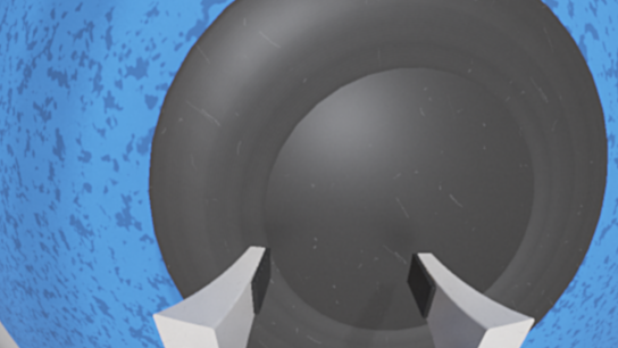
**How far away from the viewer does the plate at (x=378, y=152) sit in cm? Just the number.**
11.9

**Distance between the point at (x=552, y=2) and the plate at (x=378, y=152) please
Give it in cm. Just the number.**
13.9

**Say whether the point at (x=128, y=121) is located less than 30 centimeters from the camera that shot this. (yes/no)**
yes

**Please tell me whether the point at (x=411, y=176) or the point at (x=27, y=183) is farther from the camera.**
point at (x=27, y=183)

**Give the depth of the point at (x=552, y=2) relative to the camera. Give it in cm. Just the number.**
9.2

**So how far is the point at (x=128, y=121) from the point at (x=27, y=183) in cm? Just the number.**
14.4

